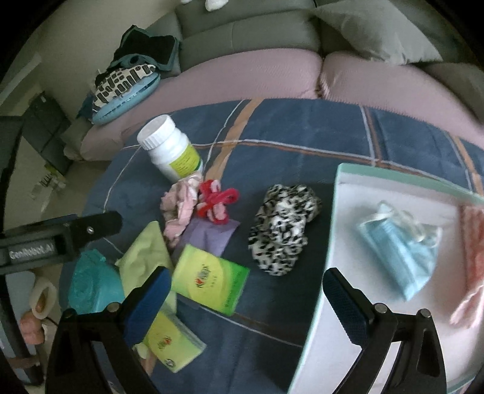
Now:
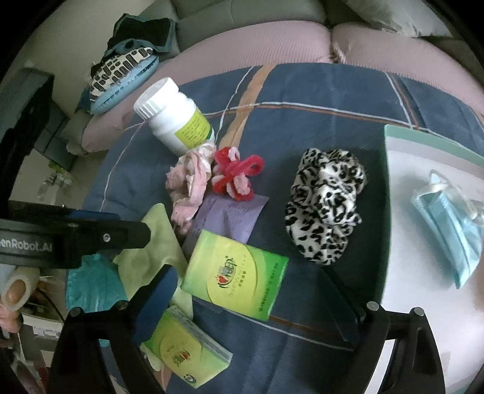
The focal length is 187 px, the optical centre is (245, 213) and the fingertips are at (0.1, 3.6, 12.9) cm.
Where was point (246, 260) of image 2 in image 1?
[217, 268]
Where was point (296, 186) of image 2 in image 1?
[259, 215]
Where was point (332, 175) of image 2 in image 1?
[286, 208]
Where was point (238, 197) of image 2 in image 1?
[216, 221]
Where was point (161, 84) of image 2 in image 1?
[160, 121]
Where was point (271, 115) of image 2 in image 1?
[250, 152]
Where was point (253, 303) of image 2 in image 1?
[221, 301]
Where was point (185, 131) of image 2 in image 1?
[178, 163]
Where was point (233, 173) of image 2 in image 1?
[213, 202]
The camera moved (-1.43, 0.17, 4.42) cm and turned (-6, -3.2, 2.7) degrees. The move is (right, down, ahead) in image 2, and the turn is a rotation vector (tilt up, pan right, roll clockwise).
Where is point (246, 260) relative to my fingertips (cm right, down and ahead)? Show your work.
Same point in image 1: (217, 268)
Lens distortion: small
Corrected for the turn = (217, 268) rotated by (6, 3.2, -2.7) degrees = (230, 248)
Shift in x = 230 - 246 = -16 px
Pixels from centre = 230 - 245 = -15 px
Depth = (focal length * move right - pixels from centre * move ahead) / shift = (187 * (-1.43) - (-15) * 4.42) / (-16) = (-267.41 - (-66.3)) / (-16) = -201.11 / (-16) = 12.6 cm
Right of the camera = (x - centre x) * depth / focal length = (246 - 245) * 12.6 / 187 = 0.1 cm
Down from the camera = (y - centre y) * depth / focal length = (260 - 213) * 12.6 / 187 = 3.2 cm
Offset = (right, down, depth) - fingertips = (0.1, 3.2, 12.6) - (0.1, 3.6, 12.9) = (0.0, -0.4, -0.3) cm
Between the fingers? yes
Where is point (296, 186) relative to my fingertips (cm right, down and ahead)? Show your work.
Same point in image 1: (259, 215)
Lens distortion: small
Corrected for the turn = (259, 215) rotated by (6, 3.2, -2.7) degrees = (269, 194)
Shift in x = 269 - 296 = -27 px
Pixels from centre = 269 - 245 = 24 px
Depth = (focal length * move right - pixels from centre * move ahead) / shift = (187 * (-1.43) - 24 * 4.42) / (-27) = (-267.41 - 106.08) / (-27) = -373.49 / (-27) = 13.8 cm
Right of the camera ≈ 3.9 cm
Down from the camera ≈ -2.1 cm
Offset = (right, down, depth) - fingertips = (3.9, -2.1, 13.8) - (0.1, 3.6, 12.9) = (3.8, -5.7, 0.9) cm
Between the fingers? no
